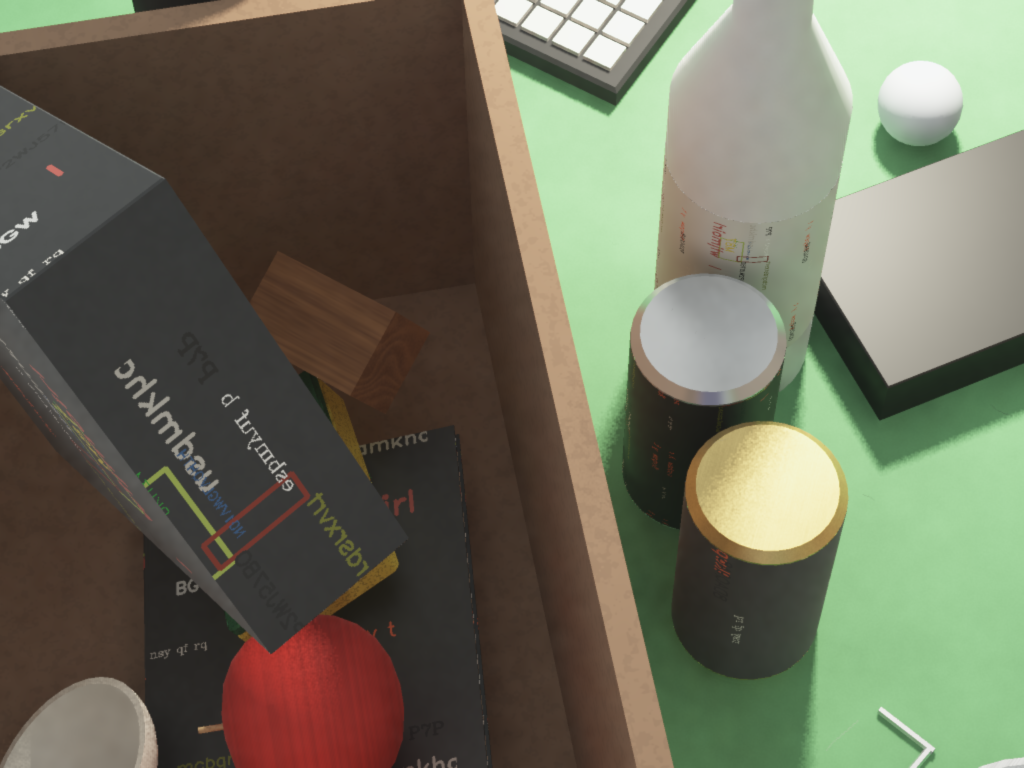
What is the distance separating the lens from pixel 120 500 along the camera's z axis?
0.85 meters

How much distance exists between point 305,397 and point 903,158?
1.590 feet

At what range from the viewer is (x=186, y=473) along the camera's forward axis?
0.73 meters

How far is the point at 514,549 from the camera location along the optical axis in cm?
101.5

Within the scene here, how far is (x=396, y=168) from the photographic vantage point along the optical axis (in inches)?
39.42

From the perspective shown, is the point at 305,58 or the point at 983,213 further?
the point at 983,213

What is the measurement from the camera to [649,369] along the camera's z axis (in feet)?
3.04

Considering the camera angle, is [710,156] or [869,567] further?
[869,567]

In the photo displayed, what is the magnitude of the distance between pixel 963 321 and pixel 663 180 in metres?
0.18

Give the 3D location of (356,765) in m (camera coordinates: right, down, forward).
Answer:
(-0.061, 0.149, 0.864)

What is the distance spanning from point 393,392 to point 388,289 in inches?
4.76

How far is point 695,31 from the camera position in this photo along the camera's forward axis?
117.7 cm

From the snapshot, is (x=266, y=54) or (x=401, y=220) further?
(x=401, y=220)

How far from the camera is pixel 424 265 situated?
1070mm

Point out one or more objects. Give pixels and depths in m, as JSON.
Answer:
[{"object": "box", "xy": [172, 383], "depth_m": 0.721}, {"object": "ball", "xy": [920, 103], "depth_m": 1.102}]

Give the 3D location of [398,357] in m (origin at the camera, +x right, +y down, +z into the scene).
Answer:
(-0.049, -0.012, 0.965)

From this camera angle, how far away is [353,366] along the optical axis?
37.51 inches

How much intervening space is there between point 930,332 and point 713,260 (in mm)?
139
